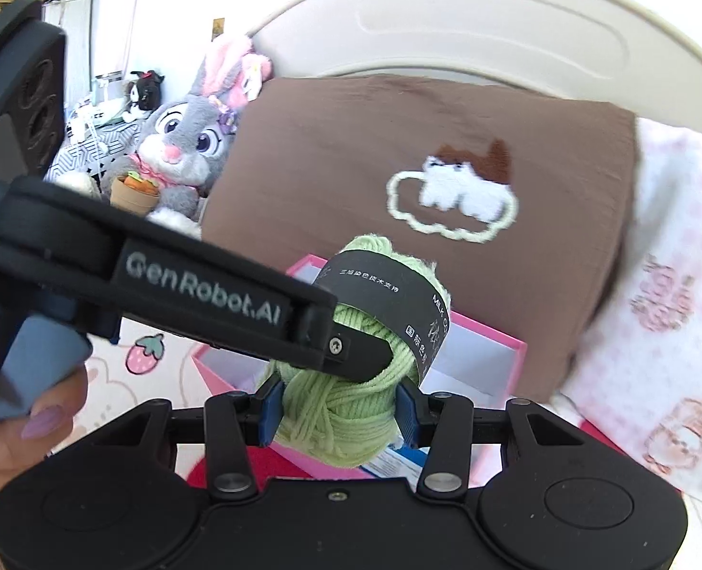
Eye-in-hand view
Is it the point at <612, 147> or the grey bunny plush at <181, 149> that's closer to the camera? Tell me briefly. the point at <612, 147>
What's the distance from my viewpoint to the point at <425, 430> in cm? Tell me briefly. 9.6cm.
The point at <585, 286> or the pink box at <488, 345>, which one's closer? Answer in a sentence. The closer one is the point at <585, 286>.
How far is the pink box at <488, 345> located from the grey bunny plush at <181, 149> in cm? Tell me briefly. Roughly 57.2cm in a straight line.
Which is more close to camera, the point at <305, 309> or the point at <373, 89>? Answer in a sentence. I'd say the point at <305, 309>.
Is the point at <607, 213> or is the point at <503, 27> the farther one from the camera? Answer in a sentence. I'd go with the point at <503, 27>.
